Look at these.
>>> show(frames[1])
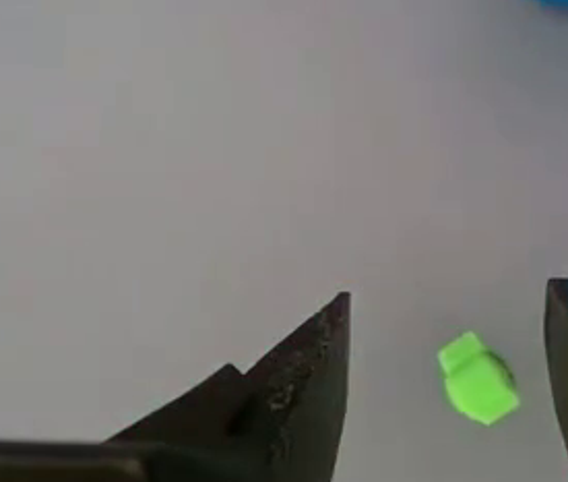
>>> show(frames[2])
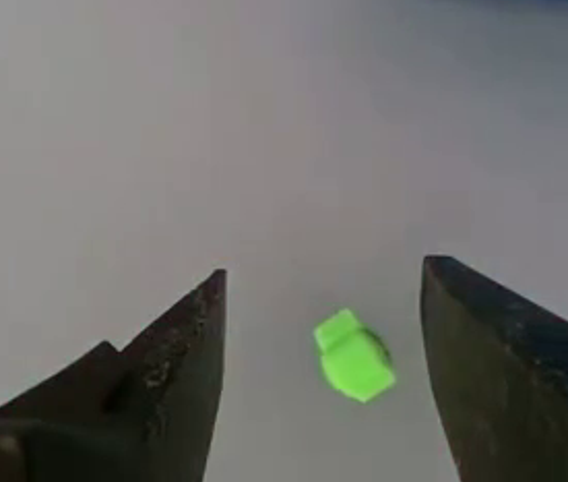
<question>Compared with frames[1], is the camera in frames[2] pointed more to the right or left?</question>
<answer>Right.</answer>
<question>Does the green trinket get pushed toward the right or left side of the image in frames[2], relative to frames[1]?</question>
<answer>Left.</answer>
